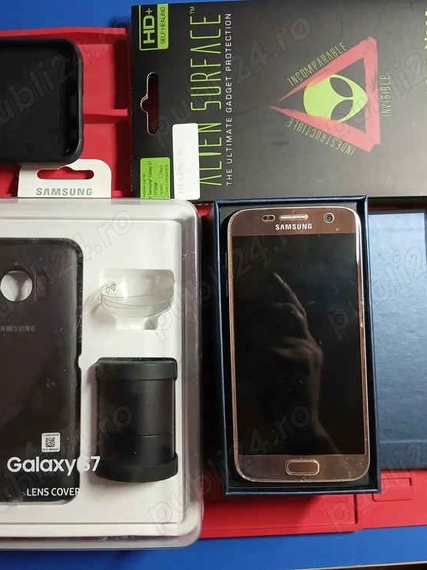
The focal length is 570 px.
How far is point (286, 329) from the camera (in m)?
0.292
